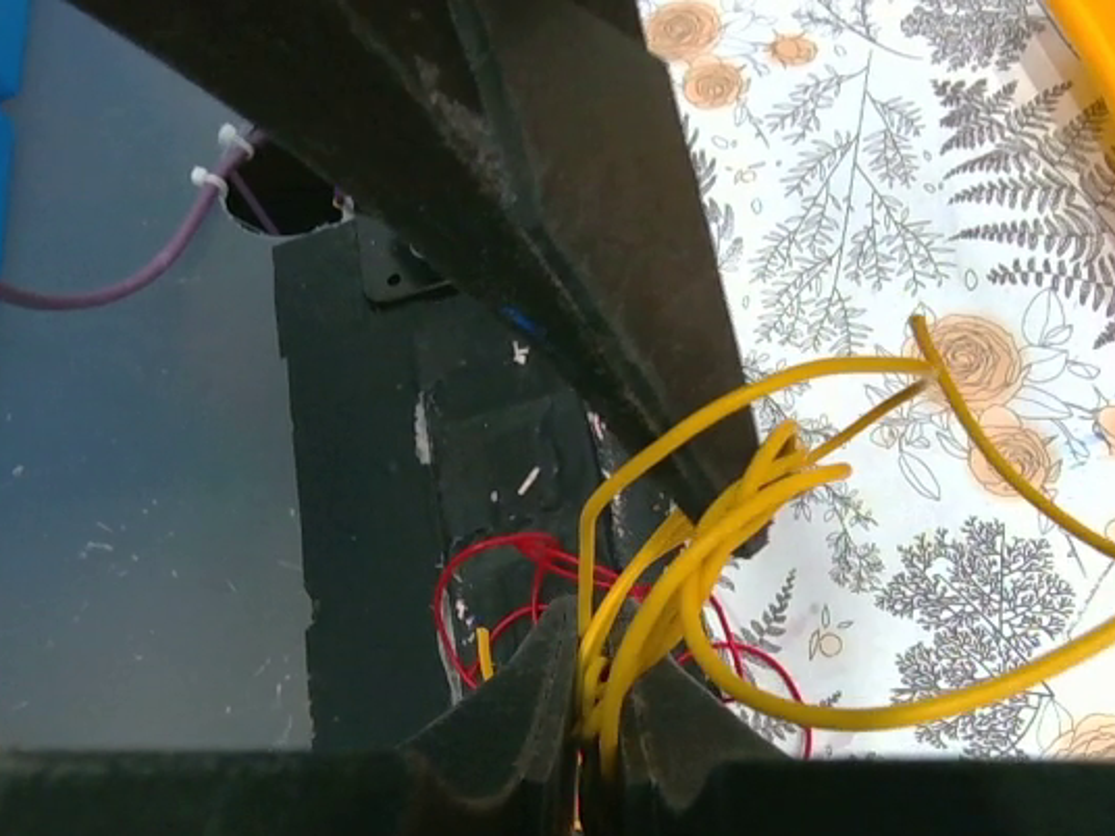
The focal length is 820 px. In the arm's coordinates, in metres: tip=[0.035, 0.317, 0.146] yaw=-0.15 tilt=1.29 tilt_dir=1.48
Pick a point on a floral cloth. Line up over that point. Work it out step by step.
Floral cloth: at (903, 157)
Spot straight below the gripper: (672, 725)
Error right in the picture ≈ 0.103 m
Error up in the picture ≈ 0.224 m
Picture right, in the arm's axes = (cos(yaw), sin(yaw)) = (cos(-0.15), sin(-0.15)) = (0.989, -0.149)
Picture up, in the arm's axes = (-sin(yaw), cos(yaw)) = (0.149, 0.989)
Move = error right × picture right + error up × picture up = 0.103 × (0.989, -0.149) + 0.224 × (0.149, 0.989) = (0.135, 0.206) m
Goal = tip + move = (0.035, 0.317) + (0.135, 0.206) = (0.170, 0.523) m
Distance to move = √(0.135² + 0.206²) = 0.246 m
Already lined up (within 0.02 m)? 0.246 ≥ 0.02, so no
